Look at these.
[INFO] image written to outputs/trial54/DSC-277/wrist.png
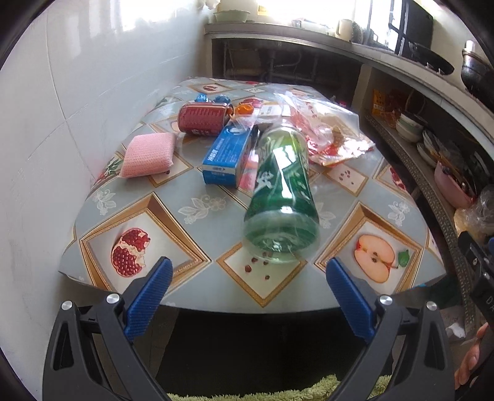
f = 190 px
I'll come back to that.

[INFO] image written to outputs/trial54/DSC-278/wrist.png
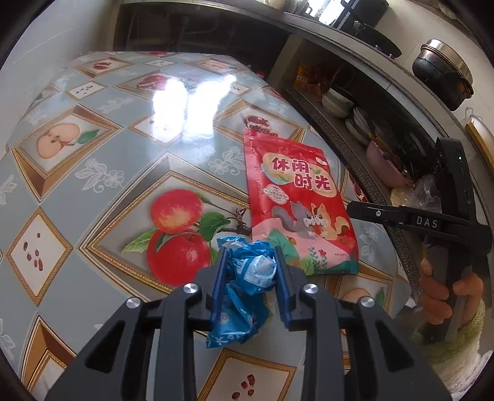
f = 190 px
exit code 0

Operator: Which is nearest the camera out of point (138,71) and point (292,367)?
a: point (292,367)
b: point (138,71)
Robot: a: point (292,367)
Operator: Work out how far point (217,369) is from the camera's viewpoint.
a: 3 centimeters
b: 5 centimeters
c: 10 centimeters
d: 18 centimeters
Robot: c: 10 centimeters
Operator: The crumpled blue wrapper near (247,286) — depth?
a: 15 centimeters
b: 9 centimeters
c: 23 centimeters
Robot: b: 9 centimeters
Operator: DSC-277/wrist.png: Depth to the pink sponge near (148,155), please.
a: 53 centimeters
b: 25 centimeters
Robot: b: 25 centimeters
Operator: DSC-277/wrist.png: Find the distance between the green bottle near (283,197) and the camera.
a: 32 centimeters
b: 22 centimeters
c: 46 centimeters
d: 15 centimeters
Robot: d: 15 centimeters
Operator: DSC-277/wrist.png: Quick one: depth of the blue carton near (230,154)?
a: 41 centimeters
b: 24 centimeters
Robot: b: 24 centimeters
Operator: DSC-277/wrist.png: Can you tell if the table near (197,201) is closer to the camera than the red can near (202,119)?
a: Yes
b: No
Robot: a: Yes
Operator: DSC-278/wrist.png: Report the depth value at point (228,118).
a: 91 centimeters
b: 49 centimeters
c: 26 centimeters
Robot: c: 26 centimeters
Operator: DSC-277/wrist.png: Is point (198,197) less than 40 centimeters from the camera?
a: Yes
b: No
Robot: a: Yes
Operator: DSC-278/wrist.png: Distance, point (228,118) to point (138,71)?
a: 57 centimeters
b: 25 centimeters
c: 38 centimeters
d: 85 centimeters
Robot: b: 25 centimeters
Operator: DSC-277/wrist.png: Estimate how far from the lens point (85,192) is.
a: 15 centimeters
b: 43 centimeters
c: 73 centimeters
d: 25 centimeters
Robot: d: 25 centimeters
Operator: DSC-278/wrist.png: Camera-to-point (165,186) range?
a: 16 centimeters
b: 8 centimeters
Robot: a: 16 centimeters
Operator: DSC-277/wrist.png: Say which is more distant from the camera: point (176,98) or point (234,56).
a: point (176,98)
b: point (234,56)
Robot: b: point (234,56)
